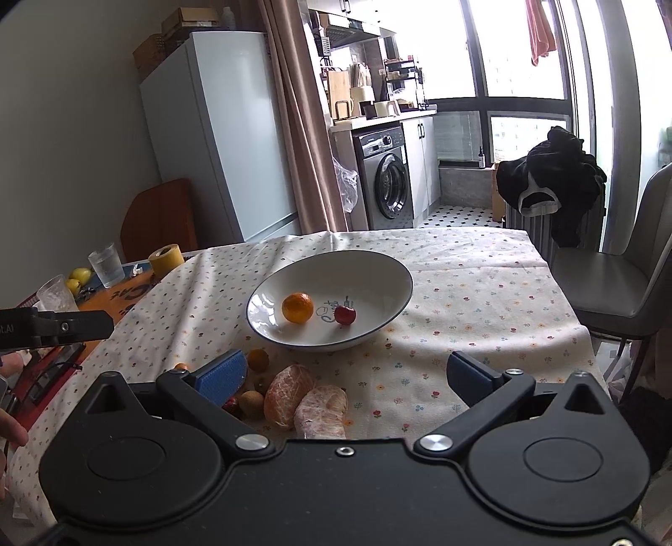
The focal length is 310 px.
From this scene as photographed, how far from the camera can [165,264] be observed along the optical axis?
2.016ft

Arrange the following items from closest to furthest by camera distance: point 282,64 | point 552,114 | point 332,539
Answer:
point 332,539
point 282,64
point 552,114

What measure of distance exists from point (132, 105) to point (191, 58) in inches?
20.30

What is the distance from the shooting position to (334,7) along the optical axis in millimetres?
1444

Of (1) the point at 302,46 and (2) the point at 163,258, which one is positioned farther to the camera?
(1) the point at 302,46

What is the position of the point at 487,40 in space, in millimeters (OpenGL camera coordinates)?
(1201, 1982, -1858)

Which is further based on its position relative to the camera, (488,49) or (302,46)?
(488,49)

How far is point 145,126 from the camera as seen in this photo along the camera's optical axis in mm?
1156

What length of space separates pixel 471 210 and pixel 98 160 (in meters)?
2.739

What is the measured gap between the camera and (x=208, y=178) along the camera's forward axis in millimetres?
1087

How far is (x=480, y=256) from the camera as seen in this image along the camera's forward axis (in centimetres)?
45.9

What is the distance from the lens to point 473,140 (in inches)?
98.13

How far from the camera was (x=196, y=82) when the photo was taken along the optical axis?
87.5cm

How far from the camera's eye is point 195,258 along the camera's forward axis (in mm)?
656

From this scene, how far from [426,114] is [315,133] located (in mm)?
1451

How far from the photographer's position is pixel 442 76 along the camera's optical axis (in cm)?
232.2

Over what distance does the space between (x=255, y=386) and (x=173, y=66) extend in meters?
1.252

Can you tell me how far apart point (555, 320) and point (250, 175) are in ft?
3.716

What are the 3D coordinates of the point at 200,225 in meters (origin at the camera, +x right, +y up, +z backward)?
(-0.628, 0.223, -1.251)

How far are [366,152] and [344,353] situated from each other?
1.606 m

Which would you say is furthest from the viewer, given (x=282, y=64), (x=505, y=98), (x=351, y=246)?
(x=505, y=98)

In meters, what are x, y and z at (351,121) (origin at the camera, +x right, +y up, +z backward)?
(0.040, 0.861, -1.583)

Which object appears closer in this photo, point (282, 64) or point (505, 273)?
point (505, 273)
